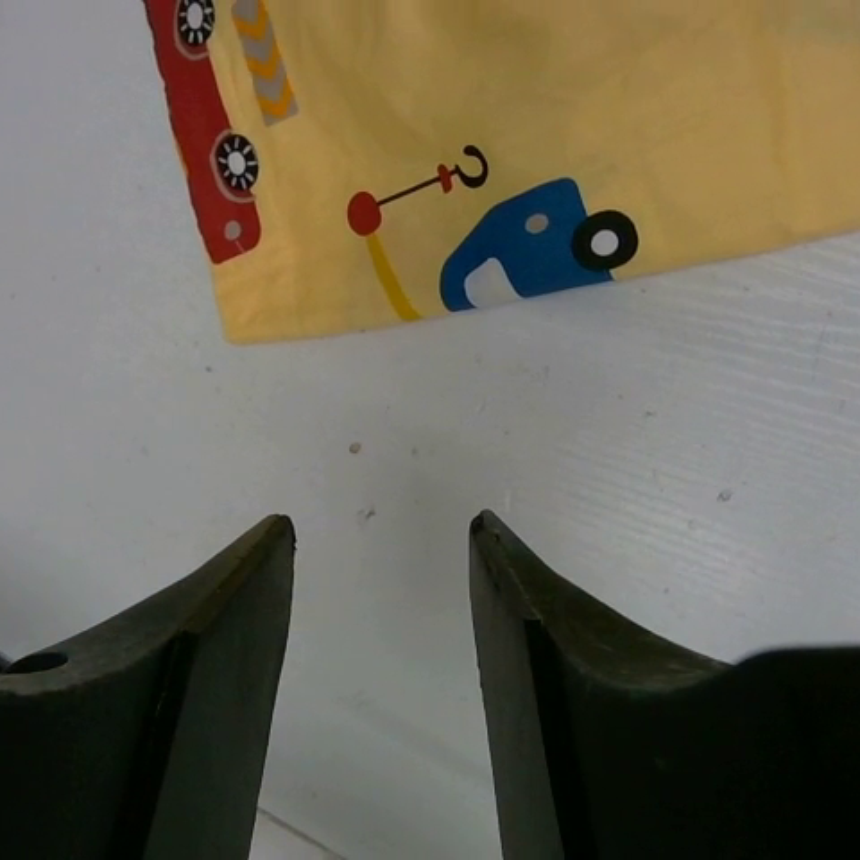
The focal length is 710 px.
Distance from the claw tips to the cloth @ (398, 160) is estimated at 13.0 cm.
